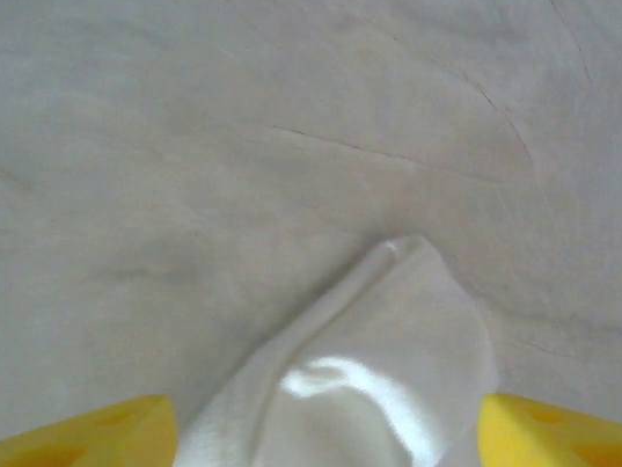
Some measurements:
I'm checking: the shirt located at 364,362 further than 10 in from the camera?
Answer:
no
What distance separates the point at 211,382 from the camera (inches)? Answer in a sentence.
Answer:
From the viewpoint of this photo, the point at 211,382 is 6.0 in away.
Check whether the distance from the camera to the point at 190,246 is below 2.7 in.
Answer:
no
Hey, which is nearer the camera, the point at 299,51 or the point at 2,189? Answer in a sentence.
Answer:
Looking at the point at 299,51 and the point at 2,189, what sits nearer the lens is the point at 2,189.
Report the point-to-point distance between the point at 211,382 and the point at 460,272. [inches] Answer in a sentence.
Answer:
Taking depth into account, the point at 211,382 and the point at 460,272 are 4.2 in apart.
